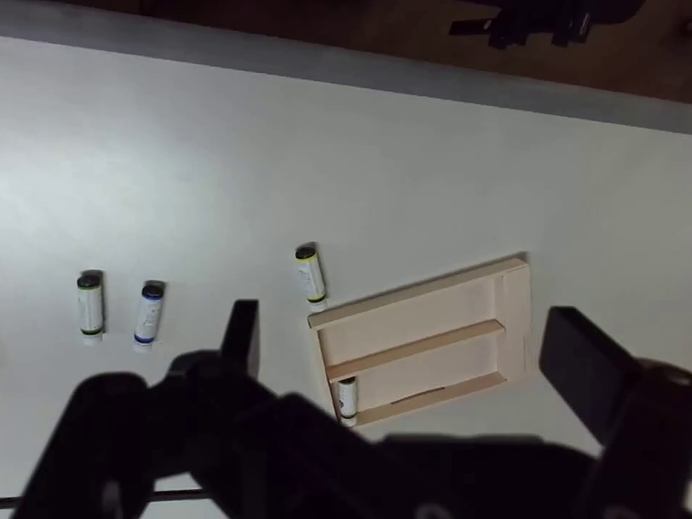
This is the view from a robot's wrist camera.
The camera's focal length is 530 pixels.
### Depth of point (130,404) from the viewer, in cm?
10.0 cm

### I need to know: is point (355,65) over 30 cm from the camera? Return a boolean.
true

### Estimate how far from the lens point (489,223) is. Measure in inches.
26.6 in

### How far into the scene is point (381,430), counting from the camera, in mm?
772 mm

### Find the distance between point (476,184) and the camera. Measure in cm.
64.8 cm

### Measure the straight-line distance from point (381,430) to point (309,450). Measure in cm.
72.5 cm

